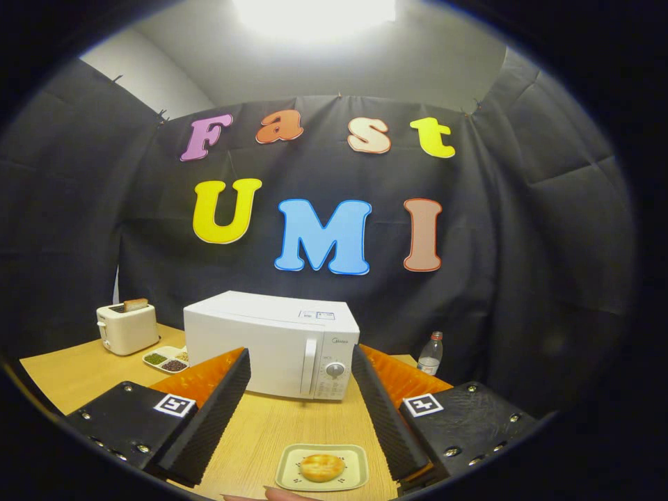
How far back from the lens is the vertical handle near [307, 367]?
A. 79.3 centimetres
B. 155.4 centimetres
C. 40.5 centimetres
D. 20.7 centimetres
C. 40.5 centimetres
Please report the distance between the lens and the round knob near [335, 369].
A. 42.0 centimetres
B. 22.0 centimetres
A. 42.0 centimetres
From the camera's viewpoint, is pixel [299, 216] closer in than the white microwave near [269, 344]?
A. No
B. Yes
A. No
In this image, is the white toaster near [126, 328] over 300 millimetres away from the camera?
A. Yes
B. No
A. Yes
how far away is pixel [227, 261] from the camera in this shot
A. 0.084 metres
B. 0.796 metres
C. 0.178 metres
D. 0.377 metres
B. 0.796 metres
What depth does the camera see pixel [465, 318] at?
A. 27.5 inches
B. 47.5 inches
A. 27.5 inches
